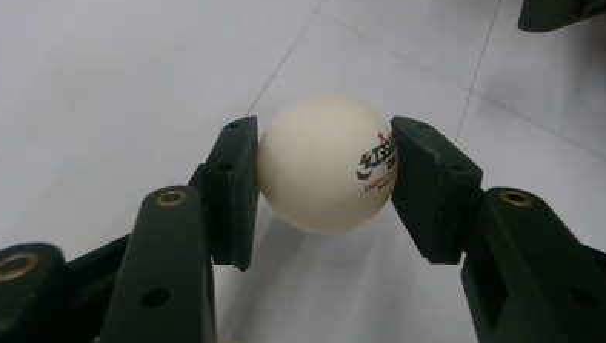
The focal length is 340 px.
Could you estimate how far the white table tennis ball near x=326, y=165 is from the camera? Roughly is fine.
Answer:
3 inches
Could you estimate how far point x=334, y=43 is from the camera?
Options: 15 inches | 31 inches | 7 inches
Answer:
7 inches
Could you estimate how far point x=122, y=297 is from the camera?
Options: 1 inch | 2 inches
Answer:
2 inches
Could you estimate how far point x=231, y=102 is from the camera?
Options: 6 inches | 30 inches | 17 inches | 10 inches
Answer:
6 inches
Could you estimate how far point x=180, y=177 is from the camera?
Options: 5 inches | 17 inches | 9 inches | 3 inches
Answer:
5 inches
